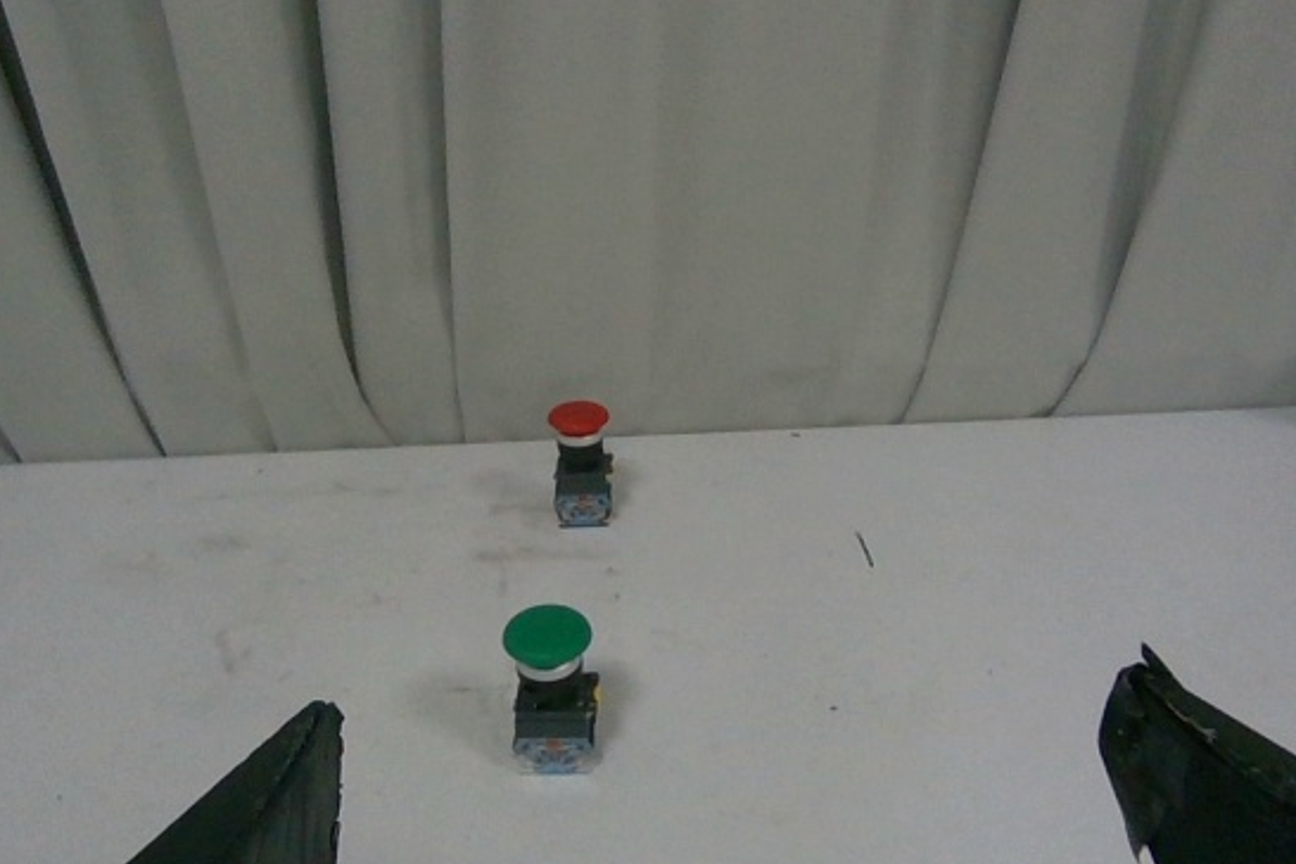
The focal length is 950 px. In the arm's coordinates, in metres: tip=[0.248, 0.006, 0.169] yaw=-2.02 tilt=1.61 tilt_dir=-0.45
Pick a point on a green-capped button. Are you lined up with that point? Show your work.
Green-capped button: at (547, 637)
Where the gripper would land, going straight down: below the image
Gap right in the image ≈ -0.043 m
Gap up in the image ≈ 0.248 m
Image right, in the arm's axes = (cos(yaw), sin(yaw)) = (cos(-2.02), sin(-2.02)) = (-0.434, -0.901)
Image up, in the arm's axes = (-sin(yaw), cos(yaw)) = (0.901, -0.434)
Move = gap right × image right + gap up × image up = -0.043 × (-0.434, -0.901) + 0.248 × (0.901, -0.434) = (0.242, -0.069) m
Goal = tip + move = (0.248, 0.006) + (0.242, -0.069) = (0.490, -0.063) m
Length of the move = √(0.242² + (-0.069)²) = 0.252 m
Lined up (within 0.02 m)? 0.252 ≥ 0.02, so no
